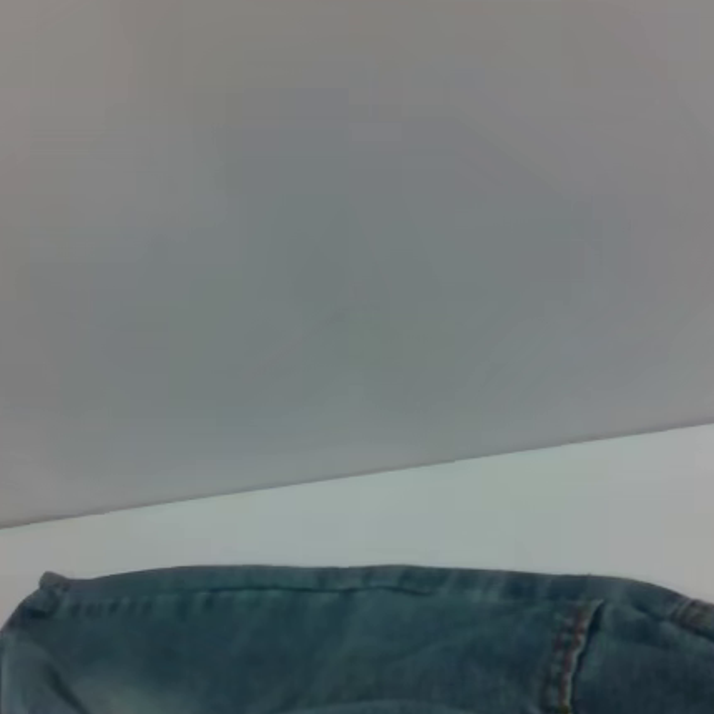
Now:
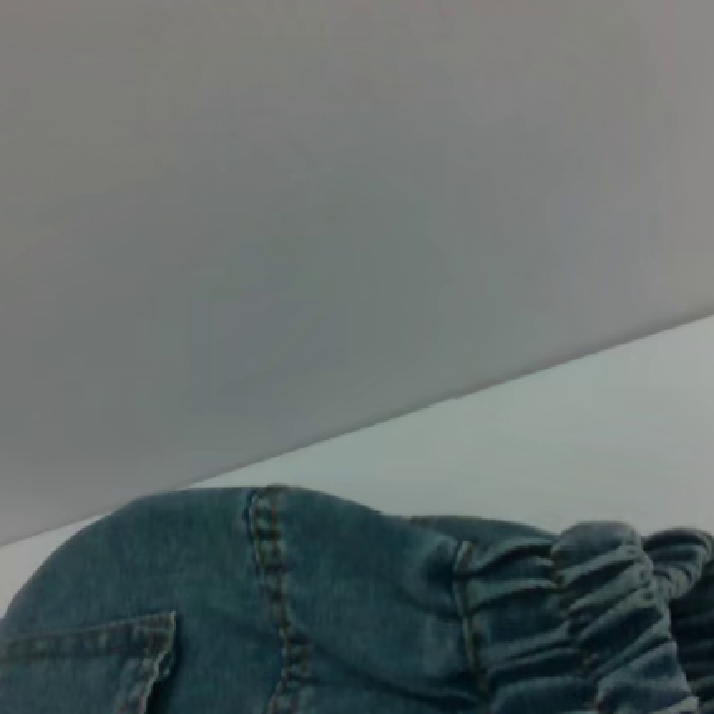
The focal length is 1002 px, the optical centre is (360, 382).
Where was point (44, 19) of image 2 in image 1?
[507, 11]
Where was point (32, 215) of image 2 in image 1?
[451, 189]
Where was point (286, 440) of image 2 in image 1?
[640, 429]
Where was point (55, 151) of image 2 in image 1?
[487, 133]
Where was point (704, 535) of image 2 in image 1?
out of view
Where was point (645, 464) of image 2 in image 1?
out of view
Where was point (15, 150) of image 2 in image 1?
[451, 129]
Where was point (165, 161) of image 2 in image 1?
[588, 150]
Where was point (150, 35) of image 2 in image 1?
[603, 31]
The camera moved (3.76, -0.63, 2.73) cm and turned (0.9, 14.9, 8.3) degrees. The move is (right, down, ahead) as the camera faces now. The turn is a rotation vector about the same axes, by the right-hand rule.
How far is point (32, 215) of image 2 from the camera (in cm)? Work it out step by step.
In image 1: (451, 189)
Lens distortion: small
Corrected for the turn = (451, 189) rotated by (-0.9, -14.9, -8.3) degrees = (161, 211)
Parallax in x = 161 - 32 = 129 px
Pixels from centre = 161 - 360 = -199 px
Depth = (focal length * move right - pixels from centre * move ahead) / parallax = (1002 * 3.76 - (-199) * 2.73) / 129 = (3767.52 - (-543.27)) / 129 = 4310.79 / 129 = 33.4 cm
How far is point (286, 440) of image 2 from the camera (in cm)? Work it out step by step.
In image 1: (640, 429)
Lens distortion: small
Corrected for the turn = (640, 429) rotated by (-0.9, -14.9, -8.3) degrees = (378, 422)
Parallax in x = 378 - 286 = 92 px
Pixels from centre = 378 - 360 = 18 px
Depth = (focal length * move right - pixels from centre * move ahead) / parallax = (1002 * 3.76 - 18 * 2.73) / 92 = (3767.52 - 49.14) / 92 = 3718.38 / 92 = 40.4 cm
